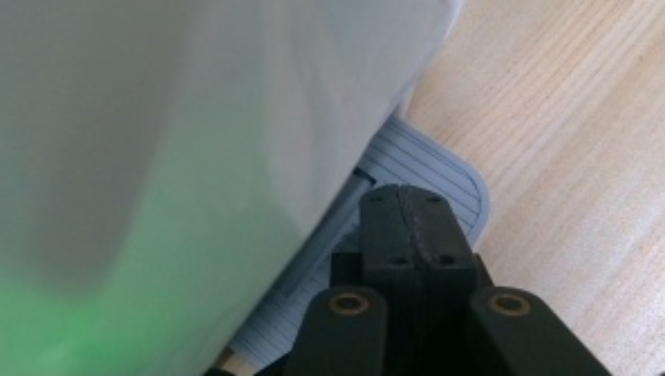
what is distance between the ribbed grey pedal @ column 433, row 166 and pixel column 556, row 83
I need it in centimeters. 4.2 centimetres.
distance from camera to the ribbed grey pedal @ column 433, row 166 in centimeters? 13.1 centimetres.
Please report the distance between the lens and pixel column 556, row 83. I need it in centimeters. 13.4 centimetres.
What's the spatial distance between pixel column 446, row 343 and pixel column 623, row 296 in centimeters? 5.7 centimetres.
